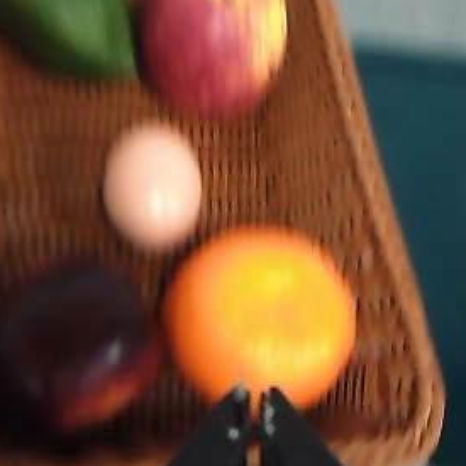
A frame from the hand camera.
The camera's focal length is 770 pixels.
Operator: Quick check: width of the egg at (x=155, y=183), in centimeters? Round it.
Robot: 4 centimeters.
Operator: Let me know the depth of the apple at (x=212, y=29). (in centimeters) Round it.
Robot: 34 centimeters.
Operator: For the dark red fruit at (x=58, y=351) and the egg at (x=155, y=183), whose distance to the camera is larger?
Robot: The egg.
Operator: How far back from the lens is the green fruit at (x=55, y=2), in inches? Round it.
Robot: 13 inches.
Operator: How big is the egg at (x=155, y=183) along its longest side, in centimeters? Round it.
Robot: 6 centimeters.
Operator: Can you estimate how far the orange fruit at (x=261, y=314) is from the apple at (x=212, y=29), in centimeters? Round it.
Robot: 14 centimeters.
